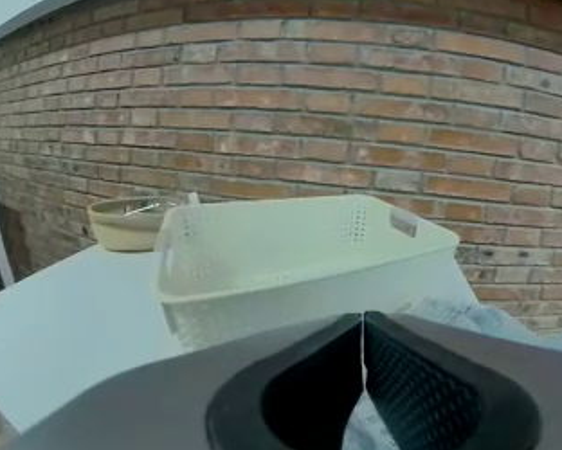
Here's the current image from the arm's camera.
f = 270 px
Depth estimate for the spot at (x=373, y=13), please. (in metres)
0.488
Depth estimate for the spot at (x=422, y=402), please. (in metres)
0.068
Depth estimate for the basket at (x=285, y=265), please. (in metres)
0.509
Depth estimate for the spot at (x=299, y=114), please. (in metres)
0.624
